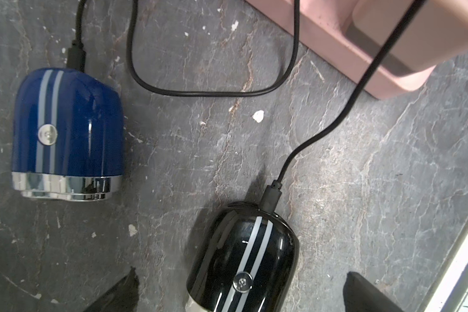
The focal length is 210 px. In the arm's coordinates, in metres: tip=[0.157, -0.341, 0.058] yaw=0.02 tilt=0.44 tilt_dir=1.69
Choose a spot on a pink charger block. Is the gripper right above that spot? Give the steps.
Pink charger block: pixel (430, 16)
Where the gripper would land: (241, 270)
Gap right in the image ≈ 0.064 m
Gap up in the image ≈ 0.099 m
Image right, in the arm's axes = (cos(yaw), sin(yaw)) = (cos(0.02), sin(0.02)) = (1.000, 0.020)
Image up, in the arm's axes = (-sin(yaw), cos(yaw)) = (-0.020, 1.000)
Move = gap right · image right + gap up · image up = 0.064 · (1.000, 0.020) + 0.099 · (-0.020, 1.000) = (0.062, 0.100) m
Goal = tip + move = (0.157, -0.341) + (0.062, 0.100) = (0.219, -0.241) m
Length of the move = √(0.062² + 0.100²) = 0.118 m
Lined up (within 0.02 m)? 0.118 ≥ 0.02, so no
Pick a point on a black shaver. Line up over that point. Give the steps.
Black shaver: pixel (242, 278)
Where the gripper would land: (241, 270)
Gap right in the image ≈ 0.000 m
Gap up in the image ≈ -0.003 m
Image right, in the arm's axes = (cos(yaw), sin(yaw)) = (cos(0.02), sin(0.02)) = (1.000, 0.020)
Image up, in the arm's axes = (-sin(yaw), cos(yaw)) = (-0.020, 1.000)
Move = gap right · image right + gap up · image up = 0.000 · (1.000, 0.020) + (-0.003) · (-0.020, 1.000) = (0.000, -0.003) m
Goal = tip + move = (0.157, -0.341) + (0.000, -0.003) = (0.157, -0.344) m
Length of the move = √(0.000² + (-0.003)²) = 0.003 m
Lined up before moving (within 0.02 m)? 0.003 < 0.02, so yes
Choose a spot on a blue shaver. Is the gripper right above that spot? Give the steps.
Blue shaver: pixel (66, 132)
Where the gripper would land: (241, 270)
Gap right in the image ≈ -0.091 m
Gap up in the image ≈ 0.068 m
Image right, in the arm's axes = (cos(yaw), sin(yaw)) = (cos(0.02), sin(0.02)) = (1.000, 0.020)
Image up, in the arm's axes = (-sin(yaw), cos(yaw)) = (-0.020, 1.000)
Move = gap right · image right + gap up · image up = -0.091 · (1.000, 0.020) + 0.068 · (-0.020, 1.000) = (-0.092, 0.066) m
Goal = tip + move = (0.157, -0.341) + (-0.092, 0.066) = (0.065, -0.275) m
Length of the move = √((-0.092)² + 0.066²) = 0.113 m
Lined up (within 0.02 m)? 0.113 ≥ 0.02, so no
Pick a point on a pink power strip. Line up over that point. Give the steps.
Pink power strip: pixel (348, 50)
Where the gripper would land: (241, 270)
Gap right in the image ≈ 0.054 m
Gap up in the image ≈ 0.107 m
Image right, in the arm's axes = (cos(yaw), sin(yaw)) = (cos(0.02), sin(0.02)) = (1.000, 0.020)
Image up, in the arm's axes = (-sin(yaw), cos(yaw)) = (-0.020, 1.000)
Move = gap right · image right + gap up · image up = 0.054 · (1.000, 0.020) + 0.107 · (-0.020, 1.000) = (0.052, 0.108) m
Goal = tip + move = (0.157, -0.341) + (0.052, 0.108) = (0.209, -0.233) m
Length of the move = √(0.052² + 0.108²) = 0.120 m
Lined up before moving (within 0.02 m)? 0.120 ≥ 0.02, so no
